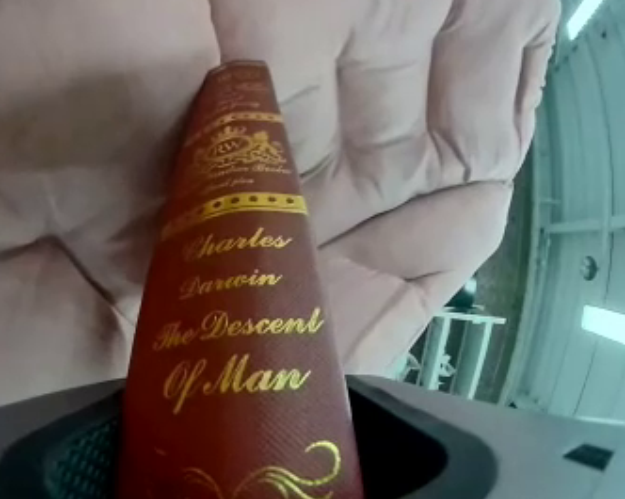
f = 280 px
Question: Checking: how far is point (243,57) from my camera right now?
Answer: 7.4 in

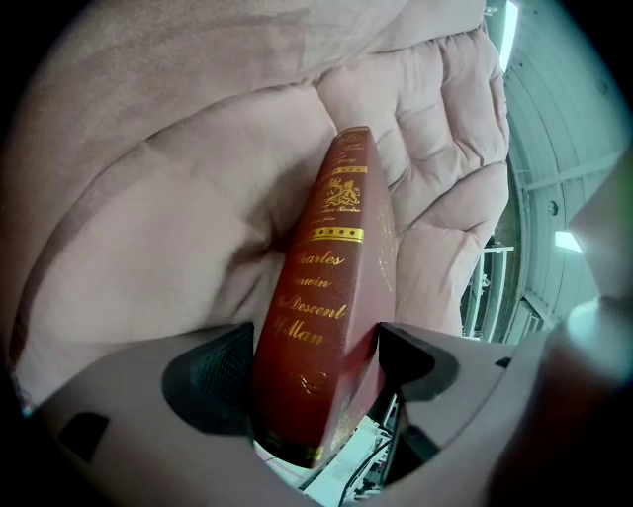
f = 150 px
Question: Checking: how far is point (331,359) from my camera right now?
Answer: 2.7 in

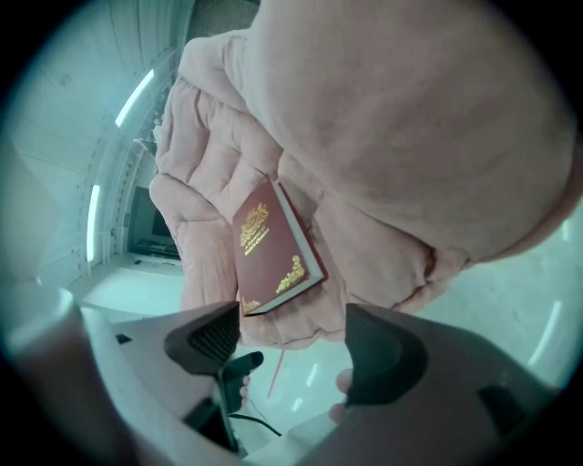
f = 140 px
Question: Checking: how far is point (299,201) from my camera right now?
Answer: 10.0 in

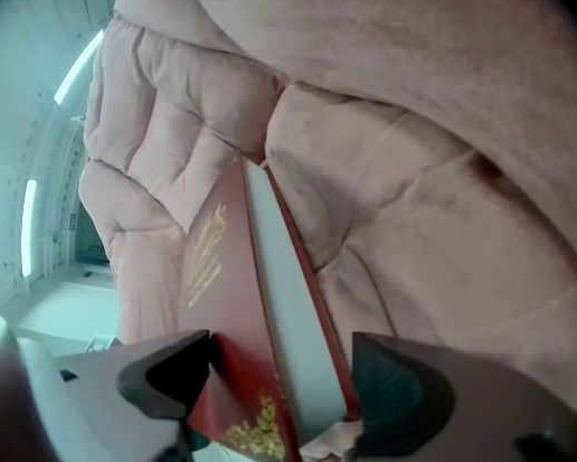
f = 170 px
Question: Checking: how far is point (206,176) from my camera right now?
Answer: 10.4 in

